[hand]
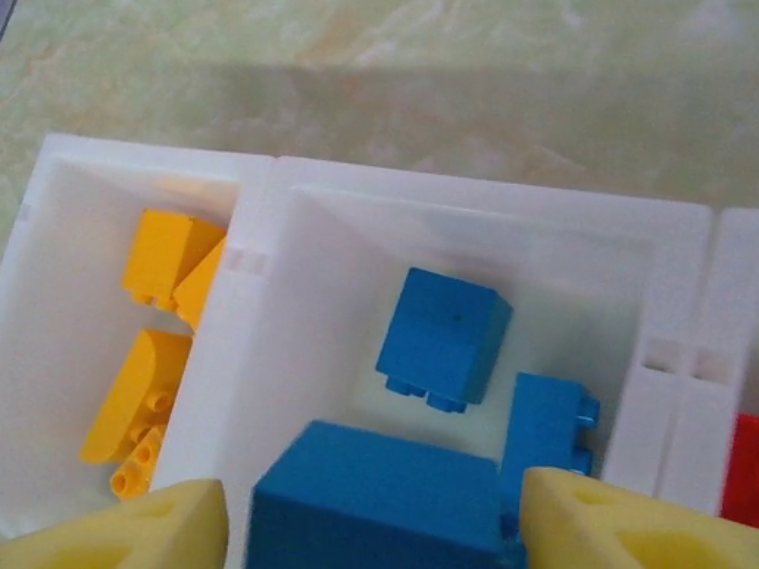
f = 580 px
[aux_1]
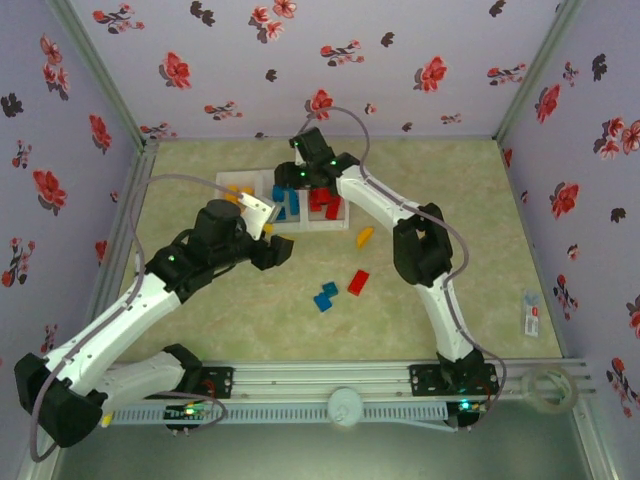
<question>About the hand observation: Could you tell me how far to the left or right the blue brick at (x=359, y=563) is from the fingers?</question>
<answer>About 0.2 centimetres left, I think.</answer>
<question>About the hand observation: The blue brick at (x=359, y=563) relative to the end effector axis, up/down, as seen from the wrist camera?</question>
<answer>Just 0.5 centimetres down.</answer>
